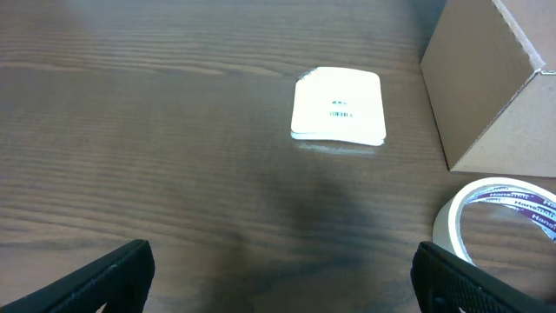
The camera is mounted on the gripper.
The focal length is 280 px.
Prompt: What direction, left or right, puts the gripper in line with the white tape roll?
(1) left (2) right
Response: (2) right

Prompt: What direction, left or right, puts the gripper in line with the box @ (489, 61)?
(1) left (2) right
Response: (2) right

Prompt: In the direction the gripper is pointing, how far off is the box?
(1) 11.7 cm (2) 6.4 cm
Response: (1) 11.7 cm

